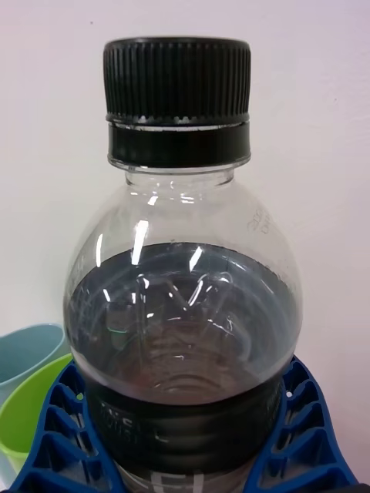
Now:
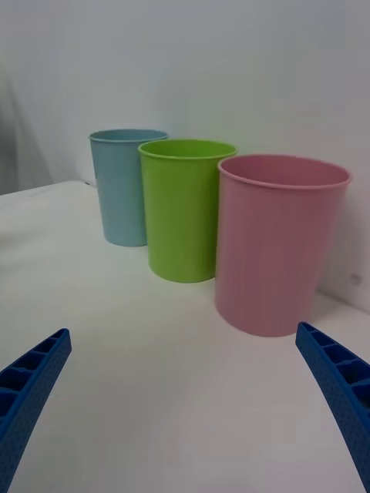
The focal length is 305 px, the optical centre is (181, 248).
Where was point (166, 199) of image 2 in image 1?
out of view
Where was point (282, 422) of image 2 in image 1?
out of view
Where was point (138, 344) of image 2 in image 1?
out of view
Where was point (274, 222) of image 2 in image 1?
out of view
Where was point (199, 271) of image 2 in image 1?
out of view
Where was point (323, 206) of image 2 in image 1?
out of view
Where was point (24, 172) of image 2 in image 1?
out of view
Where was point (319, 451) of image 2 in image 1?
out of view
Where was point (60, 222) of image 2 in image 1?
out of view
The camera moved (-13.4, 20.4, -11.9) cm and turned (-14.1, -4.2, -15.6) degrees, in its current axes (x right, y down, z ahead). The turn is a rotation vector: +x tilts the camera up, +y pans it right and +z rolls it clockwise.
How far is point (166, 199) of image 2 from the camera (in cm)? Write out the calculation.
In image 1: out of view, so can't triangulate
Estimated depth ≈ 46.9 cm
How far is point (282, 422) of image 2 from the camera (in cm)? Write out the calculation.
In image 1: out of view, so can't triangulate
Estimated depth ≈ 32.0 cm
